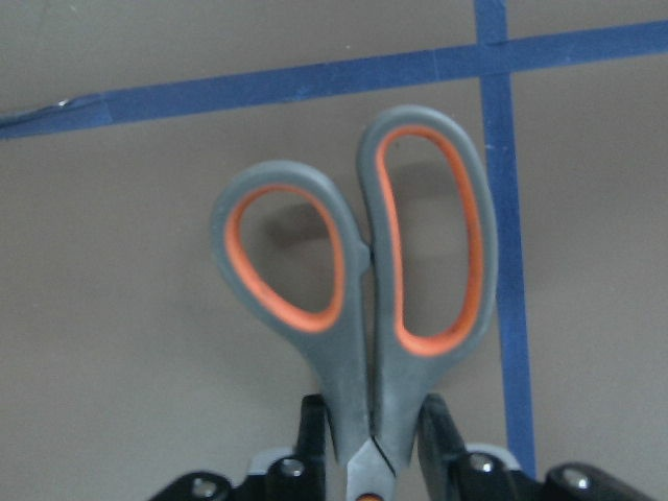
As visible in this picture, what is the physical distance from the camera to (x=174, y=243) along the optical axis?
0.514ft

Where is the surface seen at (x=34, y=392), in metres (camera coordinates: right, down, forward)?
(-0.100, 0.047, 0.160)

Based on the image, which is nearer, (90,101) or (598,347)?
(90,101)

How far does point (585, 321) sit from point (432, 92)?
3.81 inches

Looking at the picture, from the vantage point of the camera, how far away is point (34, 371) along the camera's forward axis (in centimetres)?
15.9

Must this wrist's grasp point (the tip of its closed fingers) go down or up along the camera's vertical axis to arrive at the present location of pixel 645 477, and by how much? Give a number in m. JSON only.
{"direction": "down", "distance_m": 0.029}

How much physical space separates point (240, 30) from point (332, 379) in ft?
0.36

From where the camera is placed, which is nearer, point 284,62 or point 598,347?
point 284,62

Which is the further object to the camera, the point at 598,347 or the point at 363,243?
the point at 598,347

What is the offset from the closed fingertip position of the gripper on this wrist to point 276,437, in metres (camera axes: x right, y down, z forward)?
(-0.033, 0.007, 0.009)

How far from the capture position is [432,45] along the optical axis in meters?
0.15

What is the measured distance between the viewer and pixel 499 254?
0.542ft

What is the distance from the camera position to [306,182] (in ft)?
0.47

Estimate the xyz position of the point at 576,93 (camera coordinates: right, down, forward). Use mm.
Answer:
(79, -52, 159)

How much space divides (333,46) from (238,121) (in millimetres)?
38

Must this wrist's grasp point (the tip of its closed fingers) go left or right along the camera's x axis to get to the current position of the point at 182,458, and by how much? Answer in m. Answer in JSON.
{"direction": "left", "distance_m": 0.065}

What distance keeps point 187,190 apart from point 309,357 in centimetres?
6.5

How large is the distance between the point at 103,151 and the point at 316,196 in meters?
0.07

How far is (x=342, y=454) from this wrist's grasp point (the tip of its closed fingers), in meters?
0.01

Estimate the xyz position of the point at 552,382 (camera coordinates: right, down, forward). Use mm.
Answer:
(78, 47, 175)

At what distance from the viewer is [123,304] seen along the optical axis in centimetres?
15.8

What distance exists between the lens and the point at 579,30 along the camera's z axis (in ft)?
0.51

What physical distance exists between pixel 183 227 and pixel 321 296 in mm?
51

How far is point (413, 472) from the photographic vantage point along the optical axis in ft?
0.58

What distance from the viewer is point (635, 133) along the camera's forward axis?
16.2 cm
